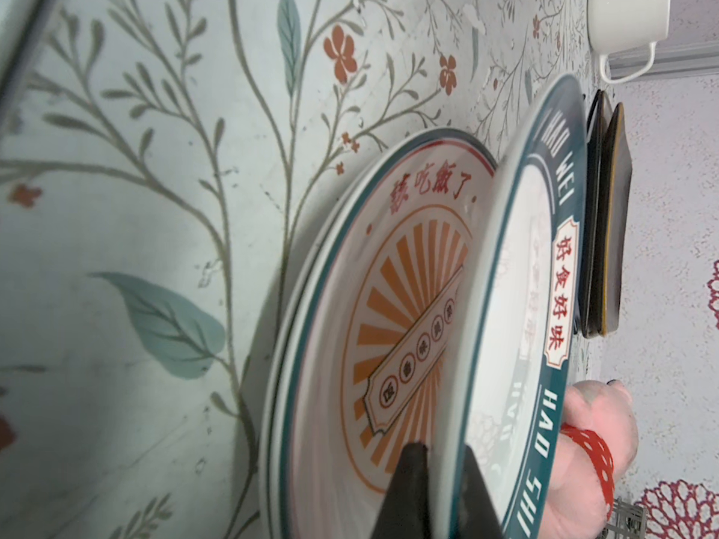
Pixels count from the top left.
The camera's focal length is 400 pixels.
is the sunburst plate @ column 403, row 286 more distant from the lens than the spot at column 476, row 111 no
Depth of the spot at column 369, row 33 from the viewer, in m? Somewhere near 0.145 m.
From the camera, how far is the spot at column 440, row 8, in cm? It's 18.0 cm away.
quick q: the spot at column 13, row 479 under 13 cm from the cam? yes
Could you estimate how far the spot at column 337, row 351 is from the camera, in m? Roughly 0.130 m from the viewpoint.
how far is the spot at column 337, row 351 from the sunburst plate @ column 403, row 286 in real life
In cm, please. 4.0 cm
